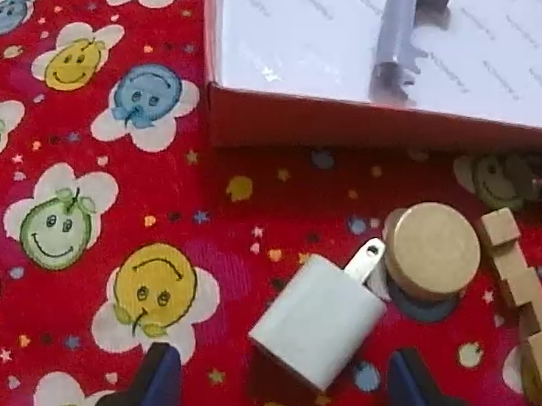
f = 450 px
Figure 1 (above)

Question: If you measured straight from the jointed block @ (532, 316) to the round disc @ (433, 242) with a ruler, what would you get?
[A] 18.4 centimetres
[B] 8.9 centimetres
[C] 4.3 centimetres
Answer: C

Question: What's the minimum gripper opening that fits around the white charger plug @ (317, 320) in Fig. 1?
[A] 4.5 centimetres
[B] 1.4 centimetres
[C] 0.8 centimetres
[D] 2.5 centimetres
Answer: D

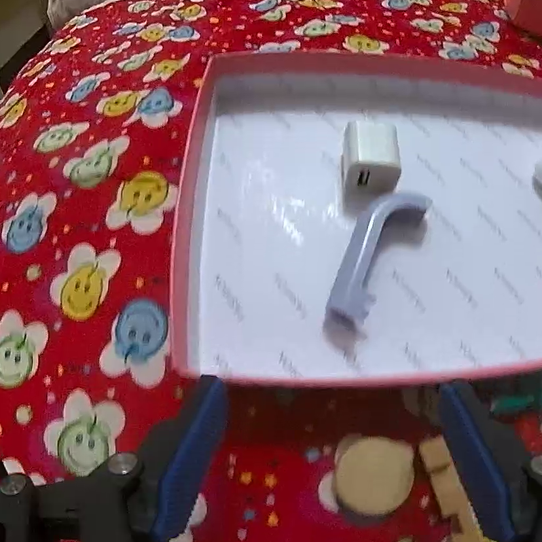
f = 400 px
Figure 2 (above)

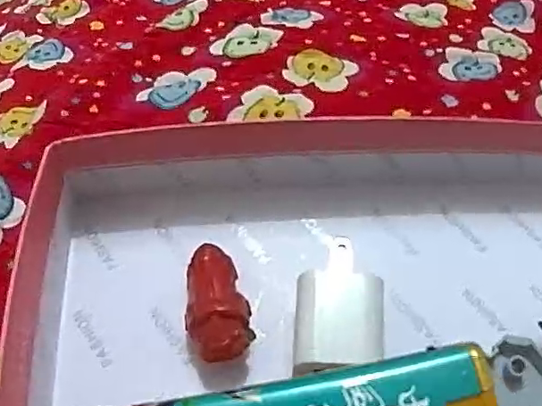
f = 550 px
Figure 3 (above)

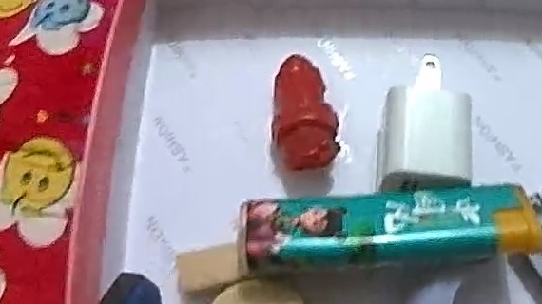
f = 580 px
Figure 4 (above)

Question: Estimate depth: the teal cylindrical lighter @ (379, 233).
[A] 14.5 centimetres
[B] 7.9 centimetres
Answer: A

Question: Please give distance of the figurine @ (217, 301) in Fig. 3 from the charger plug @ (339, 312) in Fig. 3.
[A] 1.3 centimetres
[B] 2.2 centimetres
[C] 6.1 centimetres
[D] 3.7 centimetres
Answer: D

